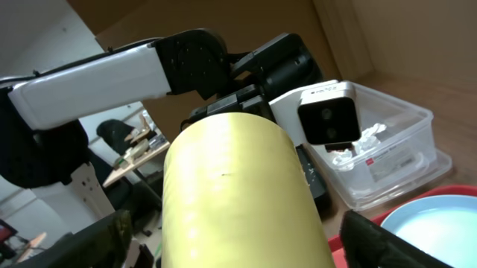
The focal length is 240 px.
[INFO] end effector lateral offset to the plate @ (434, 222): right: 0.28 metres
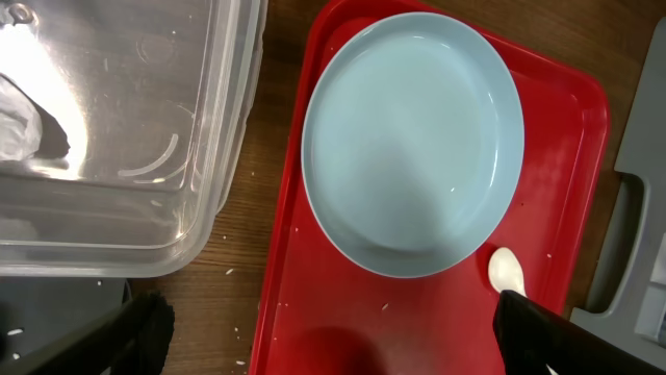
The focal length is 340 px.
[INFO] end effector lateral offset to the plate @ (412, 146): right: 0.06 metres
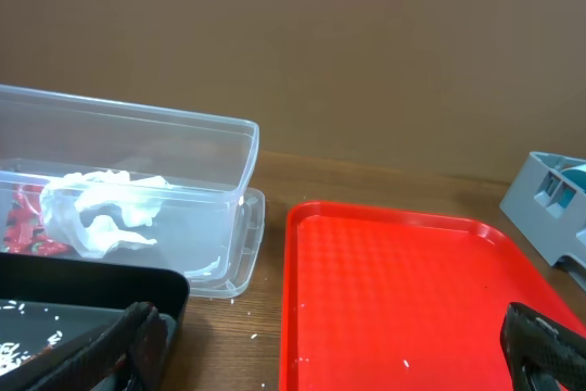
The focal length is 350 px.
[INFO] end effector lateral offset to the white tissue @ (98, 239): left: 0.20 metres
